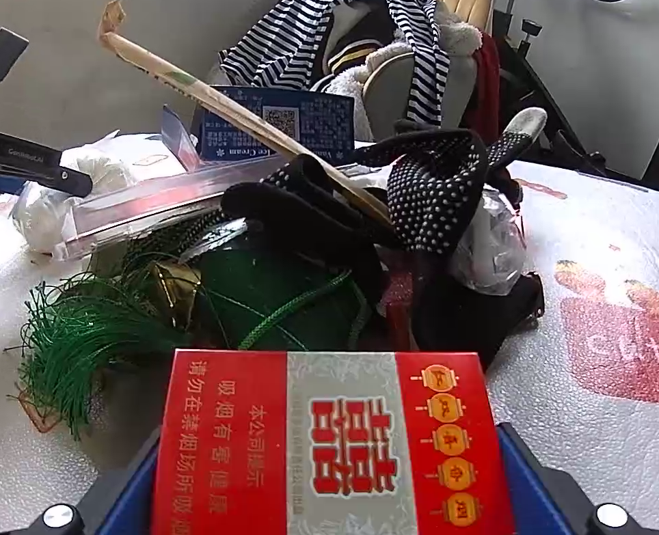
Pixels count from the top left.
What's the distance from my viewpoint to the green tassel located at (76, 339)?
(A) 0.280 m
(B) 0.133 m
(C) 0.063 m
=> (B) 0.133 m
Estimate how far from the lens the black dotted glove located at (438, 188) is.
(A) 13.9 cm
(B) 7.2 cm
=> (A) 13.9 cm
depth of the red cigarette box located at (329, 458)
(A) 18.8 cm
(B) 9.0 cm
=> (B) 9.0 cm
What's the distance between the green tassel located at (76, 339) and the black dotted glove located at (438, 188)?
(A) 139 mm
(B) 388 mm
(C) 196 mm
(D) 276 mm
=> (A) 139 mm
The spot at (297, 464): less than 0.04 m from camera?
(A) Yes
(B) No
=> (B) No
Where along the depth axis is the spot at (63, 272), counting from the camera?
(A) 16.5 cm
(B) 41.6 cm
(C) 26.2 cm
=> (C) 26.2 cm
